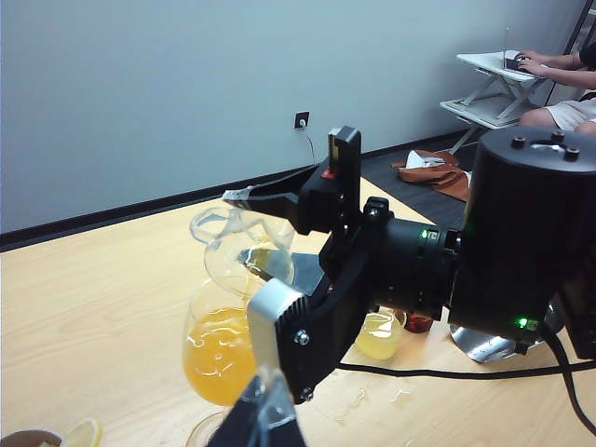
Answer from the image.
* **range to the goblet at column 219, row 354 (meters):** 0.32
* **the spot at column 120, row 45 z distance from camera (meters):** 1.63
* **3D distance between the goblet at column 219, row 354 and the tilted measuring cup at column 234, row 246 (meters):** 0.09
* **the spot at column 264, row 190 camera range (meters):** 0.28
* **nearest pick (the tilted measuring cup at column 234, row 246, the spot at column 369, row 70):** tilted measuring cup at column 234, row 246
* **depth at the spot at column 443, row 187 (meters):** 2.71
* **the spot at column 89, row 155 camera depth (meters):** 1.81
